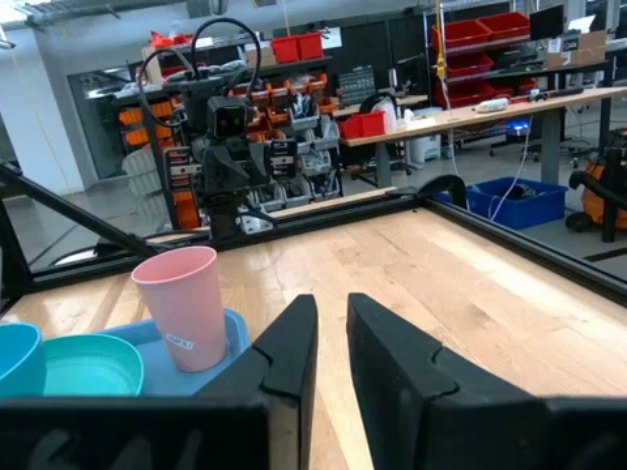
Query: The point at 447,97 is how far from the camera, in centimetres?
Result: 301.3
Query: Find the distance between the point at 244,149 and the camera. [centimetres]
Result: 55.6
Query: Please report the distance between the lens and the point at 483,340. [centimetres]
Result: 39.7
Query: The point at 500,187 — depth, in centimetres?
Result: 267.8
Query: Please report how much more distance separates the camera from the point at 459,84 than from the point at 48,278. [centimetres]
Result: 258.5
